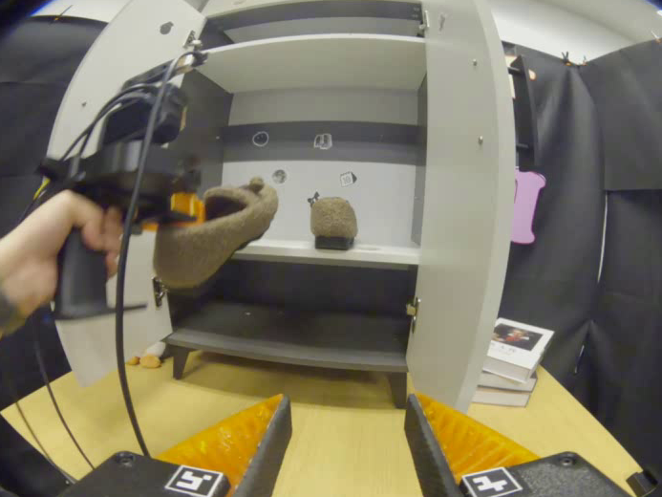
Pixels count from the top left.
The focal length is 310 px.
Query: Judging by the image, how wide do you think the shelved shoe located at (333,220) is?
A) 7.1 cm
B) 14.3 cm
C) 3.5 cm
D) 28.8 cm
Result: A)
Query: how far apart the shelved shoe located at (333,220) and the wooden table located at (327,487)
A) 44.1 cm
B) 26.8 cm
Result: A)
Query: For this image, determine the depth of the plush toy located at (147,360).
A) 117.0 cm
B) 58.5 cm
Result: B)
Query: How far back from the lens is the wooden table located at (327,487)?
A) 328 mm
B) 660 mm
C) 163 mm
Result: A)
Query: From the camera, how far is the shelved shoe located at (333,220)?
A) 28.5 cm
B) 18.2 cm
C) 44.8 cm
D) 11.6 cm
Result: C)
